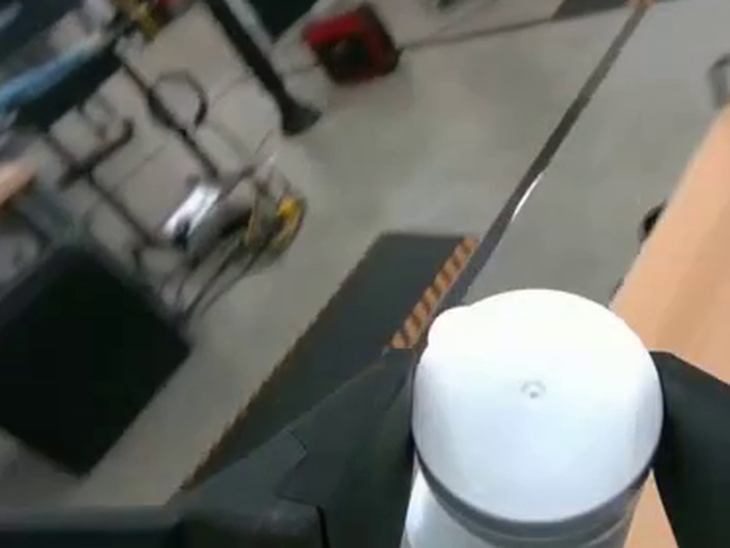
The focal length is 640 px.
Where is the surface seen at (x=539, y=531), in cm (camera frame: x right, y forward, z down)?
(2.3, 8.2, 3.4)

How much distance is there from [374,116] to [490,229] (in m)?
1.37

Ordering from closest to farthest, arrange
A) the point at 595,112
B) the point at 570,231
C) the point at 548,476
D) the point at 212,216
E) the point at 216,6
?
the point at 548,476, the point at 570,231, the point at 595,112, the point at 212,216, the point at 216,6

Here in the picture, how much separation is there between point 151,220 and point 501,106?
1857 millimetres

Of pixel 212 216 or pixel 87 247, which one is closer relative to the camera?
pixel 87 247

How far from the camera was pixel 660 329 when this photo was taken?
0.995ft

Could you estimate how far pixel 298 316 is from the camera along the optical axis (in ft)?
7.57

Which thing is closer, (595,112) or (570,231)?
(570,231)

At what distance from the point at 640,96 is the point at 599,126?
0.19 m

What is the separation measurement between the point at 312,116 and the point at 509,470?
11.731ft

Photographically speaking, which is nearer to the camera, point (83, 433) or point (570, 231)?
point (570, 231)

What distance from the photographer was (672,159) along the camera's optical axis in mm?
1814

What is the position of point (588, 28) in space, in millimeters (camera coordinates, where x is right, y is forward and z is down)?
(995, 2695, -1101)

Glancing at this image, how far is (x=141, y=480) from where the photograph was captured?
2.13 metres

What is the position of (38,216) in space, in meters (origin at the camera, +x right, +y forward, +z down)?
(-1.171, 2.532, -0.212)

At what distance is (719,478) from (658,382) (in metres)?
0.02

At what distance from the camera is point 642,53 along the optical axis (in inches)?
91.36

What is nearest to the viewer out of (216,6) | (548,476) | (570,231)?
(548,476)

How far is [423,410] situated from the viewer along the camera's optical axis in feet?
0.30

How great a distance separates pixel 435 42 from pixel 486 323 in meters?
3.67

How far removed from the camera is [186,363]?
2.50 meters

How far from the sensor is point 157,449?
2201mm

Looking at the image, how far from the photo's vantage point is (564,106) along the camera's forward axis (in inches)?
92.46
